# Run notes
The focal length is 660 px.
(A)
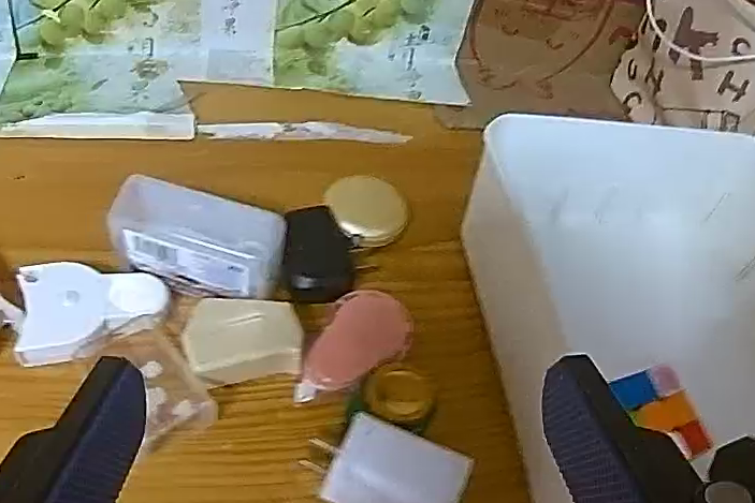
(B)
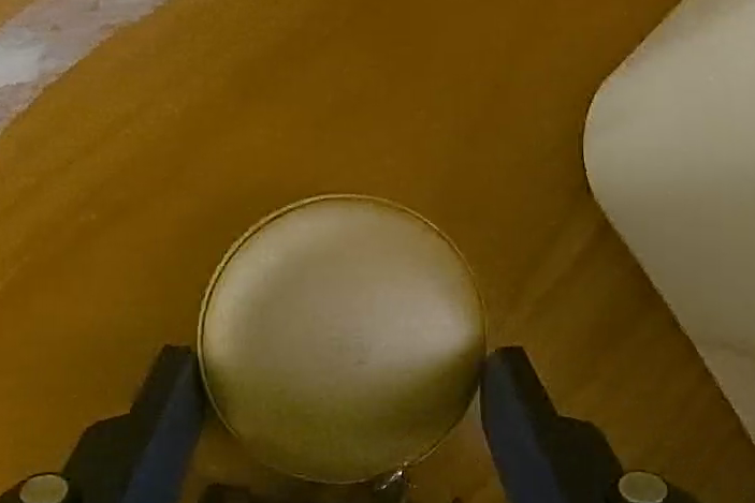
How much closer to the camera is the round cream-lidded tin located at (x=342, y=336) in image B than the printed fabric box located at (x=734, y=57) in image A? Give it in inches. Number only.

11.3

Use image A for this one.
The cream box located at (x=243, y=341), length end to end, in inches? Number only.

2.4

